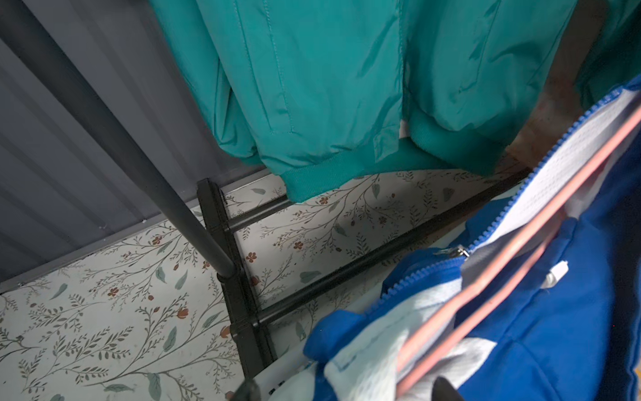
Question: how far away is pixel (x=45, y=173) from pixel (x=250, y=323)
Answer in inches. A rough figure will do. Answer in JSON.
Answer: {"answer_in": 15}

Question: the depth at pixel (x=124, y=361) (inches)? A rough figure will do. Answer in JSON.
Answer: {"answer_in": 16}

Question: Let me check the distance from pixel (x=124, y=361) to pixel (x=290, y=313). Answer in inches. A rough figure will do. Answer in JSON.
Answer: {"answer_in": 9}

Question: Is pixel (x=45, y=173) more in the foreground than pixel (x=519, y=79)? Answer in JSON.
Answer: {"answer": false}

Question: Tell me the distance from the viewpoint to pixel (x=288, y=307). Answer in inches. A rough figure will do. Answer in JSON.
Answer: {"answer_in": 15}

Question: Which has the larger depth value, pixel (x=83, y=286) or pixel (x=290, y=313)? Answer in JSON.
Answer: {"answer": "pixel (x=83, y=286)"}

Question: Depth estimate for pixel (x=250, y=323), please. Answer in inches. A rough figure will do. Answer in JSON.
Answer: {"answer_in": 15}

